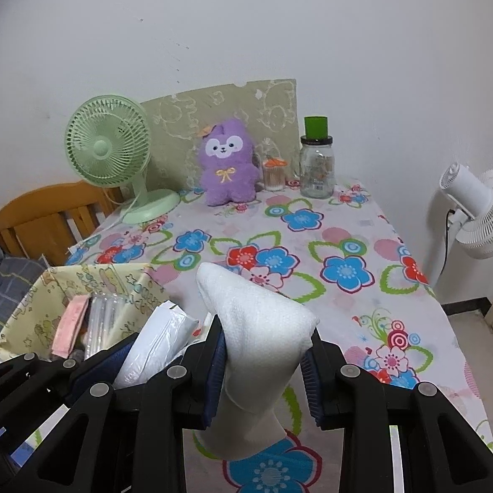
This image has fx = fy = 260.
**Ignore everything else; how wide is the purple plush toy?
A: 27 cm
B: 13 cm
C: 56 cm**
B

**Tell me how far into the scene the green fan sits, measured from the camera.
A: 73 cm
B: 124 cm
C: 43 cm
D: 25 cm**
C

**Could you estimate how far the purple plush toy is from the camera?
A: 28 cm
B: 58 cm**
B

